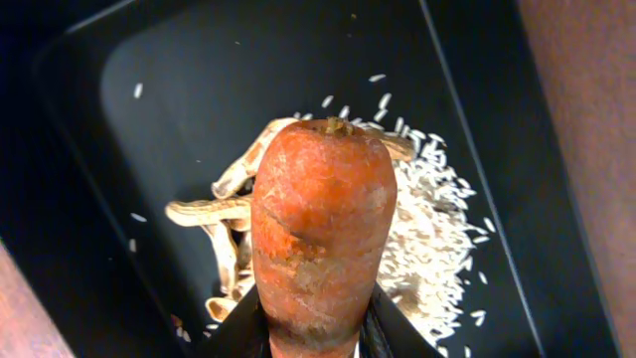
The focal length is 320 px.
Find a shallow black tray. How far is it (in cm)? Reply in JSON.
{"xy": [120, 130], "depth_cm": 14.5}
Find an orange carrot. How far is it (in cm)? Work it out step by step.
Location: (320, 239)
Edge pixels: (251, 238), (386, 238)
Apparent size = 386 - 251 = 135 px
True size ≈ 2.9 cm
Depth = focal length * true size / apparent size = 320 * 2.9 / 135 = 6.9 cm
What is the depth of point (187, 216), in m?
0.145
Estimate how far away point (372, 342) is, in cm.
7.3
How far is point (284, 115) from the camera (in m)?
0.143
